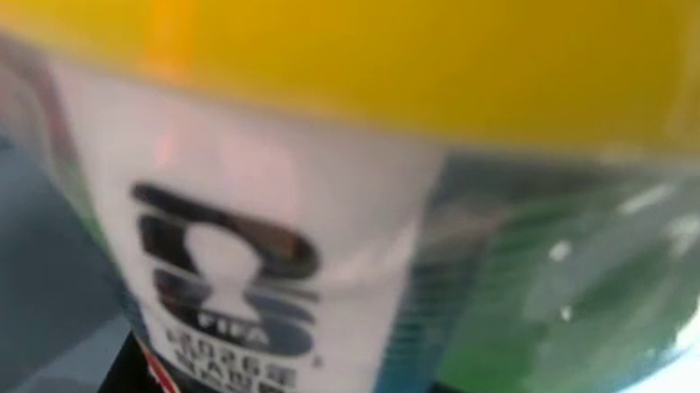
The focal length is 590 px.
The estimated distance from the surface at x=55, y=207 to the surface at x=95, y=308 is 3.2 in.
The distance from the surface at x=87, y=299 to the surface at x=9, y=200 is 3.5 in.
The photo places the surface at x=95, y=308 at a depth of 12.0 in.
In the real scene, the surface at x=69, y=314 and the surface at x=35, y=294 are separated by 0.9 in, point to point.
Comparing how far the surface at x=9, y=200 and the surface at x=4, y=368 are from the camera, the farther is the surface at x=9, y=200.
Seen from the camera, the surface at x=35, y=294 lies at a depth of 11.9 in.
The surface at x=87, y=299 is at a depth of 12.2 in.
The camera sees the surface at x=55, y=207 at a depth of 13.7 in.
